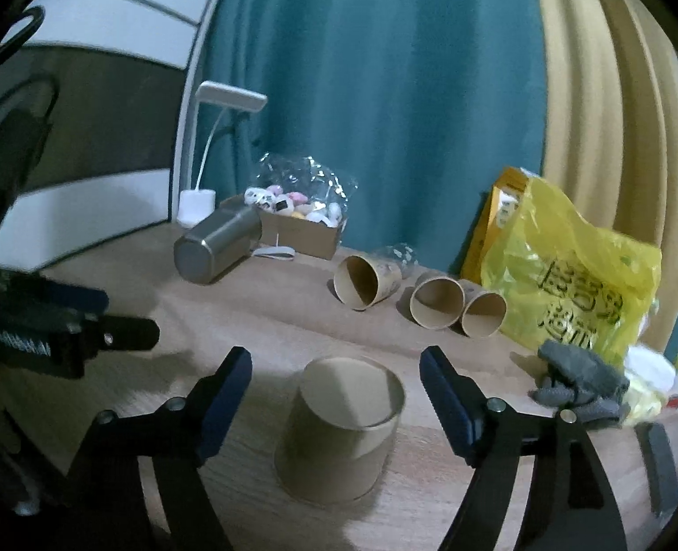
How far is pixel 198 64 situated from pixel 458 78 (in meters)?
0.59

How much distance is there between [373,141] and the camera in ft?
1.77

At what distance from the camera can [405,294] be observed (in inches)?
16.87

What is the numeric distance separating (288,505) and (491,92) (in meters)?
0.70

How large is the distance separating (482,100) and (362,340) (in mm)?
529

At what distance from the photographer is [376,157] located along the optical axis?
1.828 ft

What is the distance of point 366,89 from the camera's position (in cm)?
48.6

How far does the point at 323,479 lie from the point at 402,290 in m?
0.36

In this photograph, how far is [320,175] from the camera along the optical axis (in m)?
0.54

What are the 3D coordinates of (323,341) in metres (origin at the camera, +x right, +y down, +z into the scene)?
(-0.017, 0.070, 0.284)

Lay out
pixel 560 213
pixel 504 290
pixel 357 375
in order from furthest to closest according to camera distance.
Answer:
pixel 504 290
pixel 560 213
pixel 357 375

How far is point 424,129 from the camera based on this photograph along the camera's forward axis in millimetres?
496

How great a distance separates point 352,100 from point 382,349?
503 millimetres

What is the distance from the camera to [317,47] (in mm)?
445

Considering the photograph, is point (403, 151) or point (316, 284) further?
point (403, 151)

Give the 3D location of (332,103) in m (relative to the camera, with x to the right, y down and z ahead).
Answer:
(-0.014, -0.369, 0.504)

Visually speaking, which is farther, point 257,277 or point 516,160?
point 516,160

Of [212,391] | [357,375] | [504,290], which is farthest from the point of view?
[504,290]

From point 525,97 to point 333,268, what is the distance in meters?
0.58

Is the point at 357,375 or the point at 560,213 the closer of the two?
the point at 357,375

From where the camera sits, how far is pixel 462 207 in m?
0.52

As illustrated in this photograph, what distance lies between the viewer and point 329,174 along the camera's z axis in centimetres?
53.7

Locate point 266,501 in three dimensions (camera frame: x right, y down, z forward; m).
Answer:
(-0.043, 0.136, 0.118)
